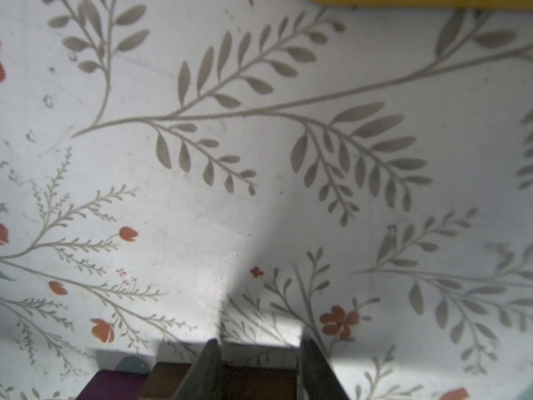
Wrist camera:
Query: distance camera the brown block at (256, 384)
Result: 0.09m
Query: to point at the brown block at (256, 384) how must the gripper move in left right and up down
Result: Left by 0.00m / down by 0.01m
